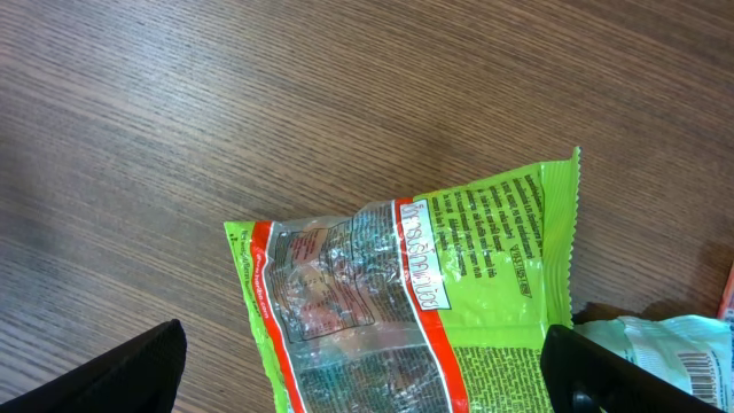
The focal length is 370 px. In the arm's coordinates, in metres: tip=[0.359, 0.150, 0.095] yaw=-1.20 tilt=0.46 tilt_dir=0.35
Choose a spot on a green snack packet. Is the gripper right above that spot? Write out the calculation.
Green snack packet: at (424, 299)
Spot straight below the gripper: (362, 293)
Error right in the picture ≈ 0.026 m
Error up in the picture ≈ 0.000 m
Picture right, in the arm's axes = (cos(yaw), sin(yaw)) = (cos(-1.20), sin(-1.20)) = (0.362, -0.932)
Picture up, in the arm's axes = (-sin(yaw), cos(yaw)) = (0.932, 0.362)
Move = error right × picture right + error up × picture up = 0.026 × (0.362, -0.932) + 0.000 × (0.932, 0.362) = (0.009, -0.024) m
Goal = tip + move = (0.359, 0.150) + (0.009, -0.024) = (0.368, 0.126) m
Distance to move = √(0.009² + (-0.024)²) = 0.026 m
Lined up (within 0.02 m)? 0.026 ≥ 0.02, so no
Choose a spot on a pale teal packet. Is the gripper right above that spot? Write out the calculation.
Pale teal packet: at (677, 356)
Spot straight below the gripper: (362, 293)
Error right in the picture ≈ 0.149 m
Error up in the picture ≈ -0.032 m
Picture right, in the arm's axes = (cos(yaw), sin(yaw)) = (cos(-1.20), sin(-1.20)) = (0.362, -0.932)
Picture up, in the arm's axes = (-sin(yaw), cos(yaw)) = (0.932, 0.362)
Move = error right × picture right + error up × picture up = 0.149 × (0.362, -0.932) + (-0.032) × (0.932, 0.362) = (0.024, -0.150) m
Goal = tip + move = (0.359, 0.150) + (0.024, -0.150) = (0.383, 0.000) m
Distance to move = √(0.024² + (-0.150)²) = 0.152 m
Lined up (within 0.02 m)? 0.152 ≥ 0.02, so no
